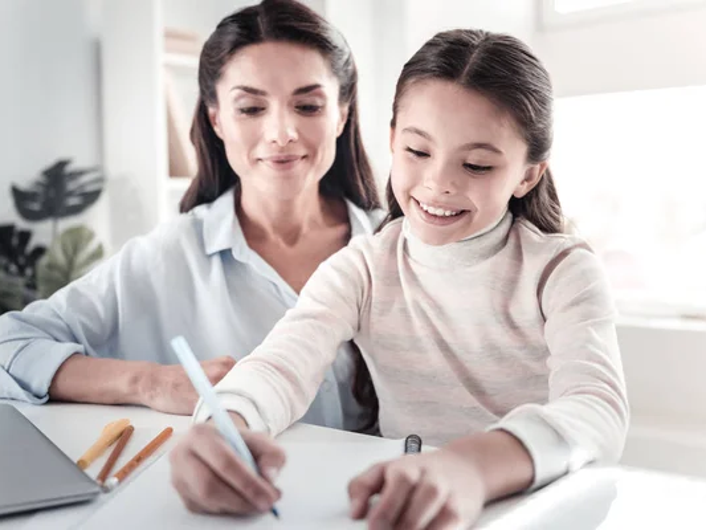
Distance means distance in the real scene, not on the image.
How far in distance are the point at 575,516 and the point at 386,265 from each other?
1.44ft

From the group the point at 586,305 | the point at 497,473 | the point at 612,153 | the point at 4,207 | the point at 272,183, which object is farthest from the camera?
the point at 4,207

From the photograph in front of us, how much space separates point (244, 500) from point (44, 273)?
1.78 metres

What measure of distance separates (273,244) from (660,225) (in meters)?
0.87

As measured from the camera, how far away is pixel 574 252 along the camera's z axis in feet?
2.86

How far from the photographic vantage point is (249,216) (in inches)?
52.8

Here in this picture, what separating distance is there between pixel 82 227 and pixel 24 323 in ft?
3.74

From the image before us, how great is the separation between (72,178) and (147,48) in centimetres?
44

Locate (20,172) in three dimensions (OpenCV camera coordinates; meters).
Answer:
(-0.97, -0.27, 2.30)

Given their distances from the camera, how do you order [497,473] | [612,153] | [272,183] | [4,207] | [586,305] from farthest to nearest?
[4,207] > [612,153] > [272,183] > [586,305] > [497,473]

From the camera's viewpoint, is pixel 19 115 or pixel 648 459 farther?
pixel 19 115

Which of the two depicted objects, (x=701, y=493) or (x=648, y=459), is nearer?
(x=701, y=493)

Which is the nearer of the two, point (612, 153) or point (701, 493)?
point (701, 493)

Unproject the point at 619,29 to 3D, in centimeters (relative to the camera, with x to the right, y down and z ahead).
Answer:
(50, -45, 151)

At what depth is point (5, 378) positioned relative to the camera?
3.40 ft

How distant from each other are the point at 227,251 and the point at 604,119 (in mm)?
900

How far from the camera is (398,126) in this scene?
87 centimetres

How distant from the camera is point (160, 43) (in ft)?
7.34

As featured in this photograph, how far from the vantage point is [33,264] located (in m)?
2.24

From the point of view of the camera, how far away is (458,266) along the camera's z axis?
92 centimetres

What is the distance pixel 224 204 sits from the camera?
1.31 metres

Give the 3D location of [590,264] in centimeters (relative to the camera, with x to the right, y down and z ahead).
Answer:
(25, 0, 85)

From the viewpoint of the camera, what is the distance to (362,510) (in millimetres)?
566
